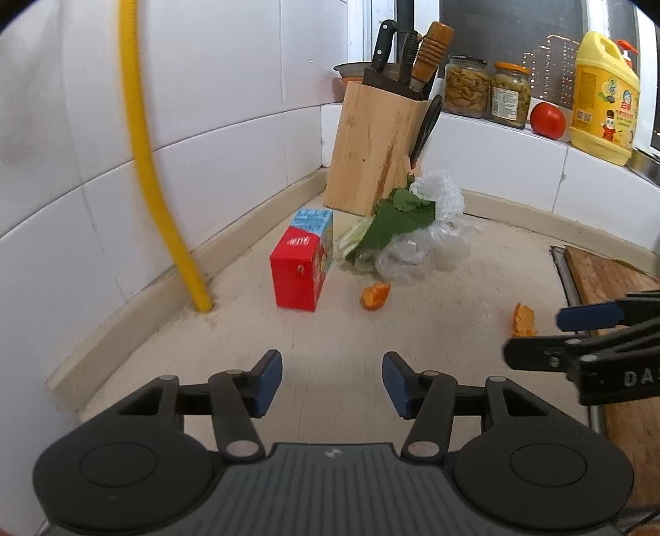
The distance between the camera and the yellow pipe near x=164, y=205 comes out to 260 millimeters.
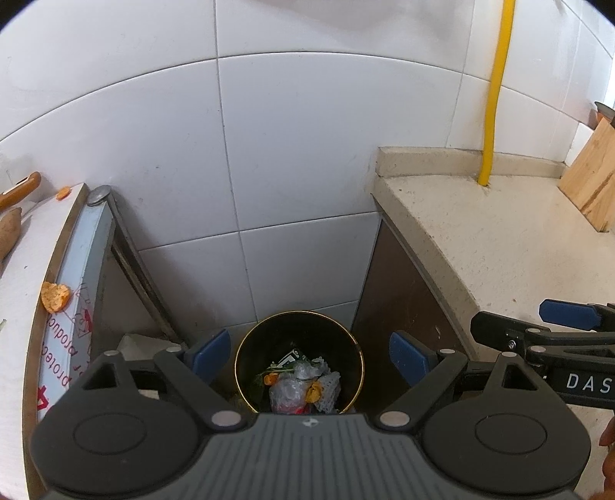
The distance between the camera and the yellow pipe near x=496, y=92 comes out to 308 millimeters.
